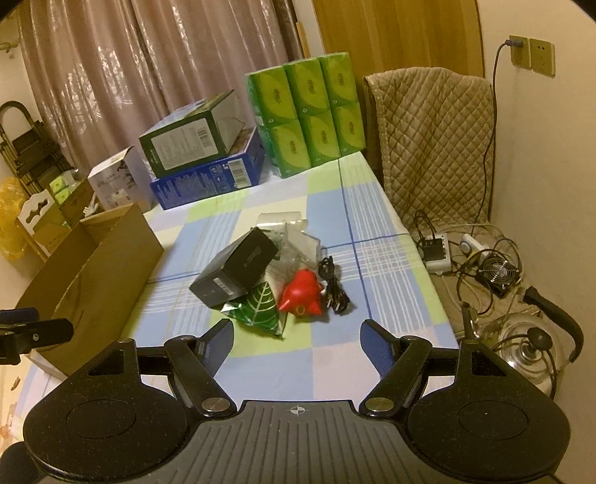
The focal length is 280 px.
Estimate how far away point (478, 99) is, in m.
0.589
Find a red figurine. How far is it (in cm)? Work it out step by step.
Pixel: (301, 298)
Edges: (285, 287), (319, 298)
Apparent span = √((319 − 285)² + (298 − 287)²) = 36 px
Real span ≈ 4.5 cm
Depth = focal length × real span / apparent span = 280 × 4.5 / 36 = 35.0 cm
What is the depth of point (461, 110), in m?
0.619
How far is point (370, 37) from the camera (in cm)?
54.6
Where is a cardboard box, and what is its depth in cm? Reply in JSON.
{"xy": [92, 281], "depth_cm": 35.0}
